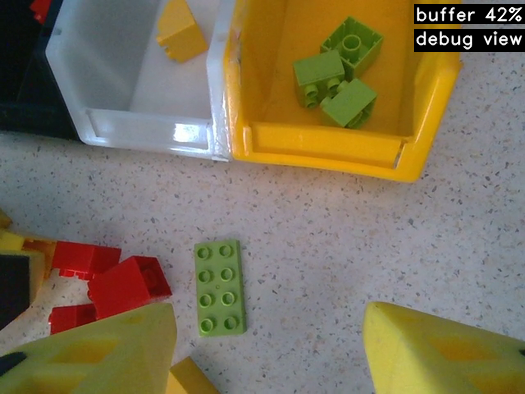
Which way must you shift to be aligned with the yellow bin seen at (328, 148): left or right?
right
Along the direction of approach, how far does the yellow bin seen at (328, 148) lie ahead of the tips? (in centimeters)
12.5 centimetres
